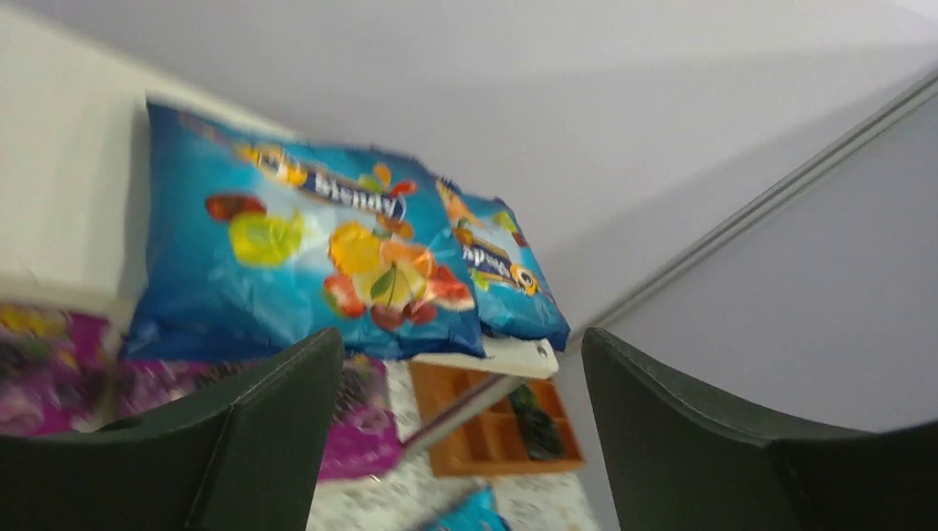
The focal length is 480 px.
With the gripper at the image centre, which of its sides is more likely to bump the glossy blue plastic candy bag at x=301, y=243, left or right?
left
Should someone behind the camera, looking the same way, grab the purple grape candy bag at x=53, y=367 with their left or right hand if they want to reach across their body?
right
